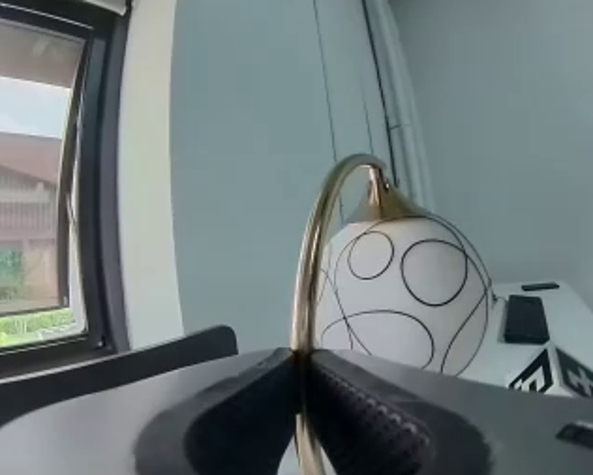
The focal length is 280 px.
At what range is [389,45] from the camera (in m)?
1.20

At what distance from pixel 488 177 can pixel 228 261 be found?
1.40 m

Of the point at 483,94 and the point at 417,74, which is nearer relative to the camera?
the point at 483,94

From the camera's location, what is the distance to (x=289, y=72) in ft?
2.06

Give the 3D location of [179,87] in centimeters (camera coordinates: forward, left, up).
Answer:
(37.8, 18.0, 22.6)

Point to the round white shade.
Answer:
(402,297)

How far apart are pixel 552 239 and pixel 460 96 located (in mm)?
873

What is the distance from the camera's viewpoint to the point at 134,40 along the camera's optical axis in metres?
0.47

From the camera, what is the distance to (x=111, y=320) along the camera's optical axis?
1.633 ft

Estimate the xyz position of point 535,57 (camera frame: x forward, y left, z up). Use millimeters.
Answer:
(1026, -1241, 906)

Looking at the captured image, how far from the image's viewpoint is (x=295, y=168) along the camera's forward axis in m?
0.61

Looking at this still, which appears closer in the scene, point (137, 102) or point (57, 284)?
point (137, 102)

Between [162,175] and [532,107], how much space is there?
1.64 meters

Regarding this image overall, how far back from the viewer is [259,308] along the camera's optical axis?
487 millimetres

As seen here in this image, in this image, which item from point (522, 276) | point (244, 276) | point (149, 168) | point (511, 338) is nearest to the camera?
point (149, 168)

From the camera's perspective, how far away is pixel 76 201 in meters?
0.49

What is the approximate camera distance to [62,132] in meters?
0.55

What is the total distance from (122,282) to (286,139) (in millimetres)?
447
